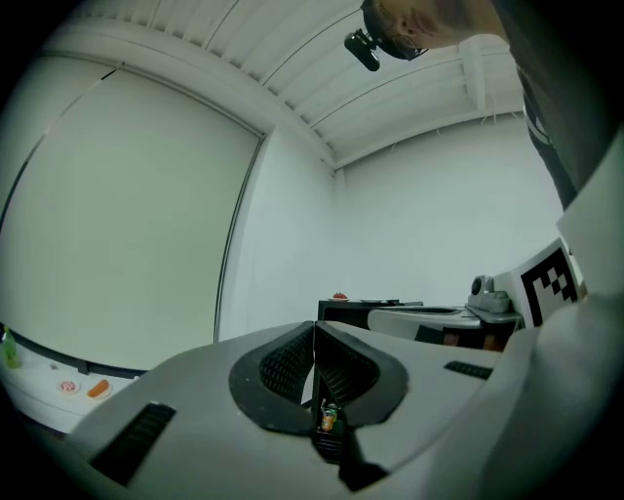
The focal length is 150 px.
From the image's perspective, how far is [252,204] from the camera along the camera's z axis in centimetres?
91.3

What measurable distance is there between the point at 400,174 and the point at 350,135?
77.2 cm

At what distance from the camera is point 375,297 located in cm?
126.1

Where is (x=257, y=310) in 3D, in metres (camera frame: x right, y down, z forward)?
(-0.343, 0.377, 0.845)

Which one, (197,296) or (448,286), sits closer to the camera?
(197,296)

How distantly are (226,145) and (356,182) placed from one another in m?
1.409

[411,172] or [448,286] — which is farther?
[411,172]

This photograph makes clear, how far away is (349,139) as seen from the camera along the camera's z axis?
1.551m

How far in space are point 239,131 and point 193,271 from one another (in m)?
1.277

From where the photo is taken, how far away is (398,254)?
1.213 meters

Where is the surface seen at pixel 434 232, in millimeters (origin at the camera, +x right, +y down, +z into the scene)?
(1019, -137, 1042)

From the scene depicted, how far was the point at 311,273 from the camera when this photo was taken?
1.246 m

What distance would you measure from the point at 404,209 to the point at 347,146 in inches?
42.82

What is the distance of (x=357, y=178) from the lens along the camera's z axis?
65.12 inches

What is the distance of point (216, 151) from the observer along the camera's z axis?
3.012 feet

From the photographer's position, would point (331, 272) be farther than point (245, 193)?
Yes

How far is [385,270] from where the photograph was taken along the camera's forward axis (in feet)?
4.130

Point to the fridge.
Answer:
(355, 312)
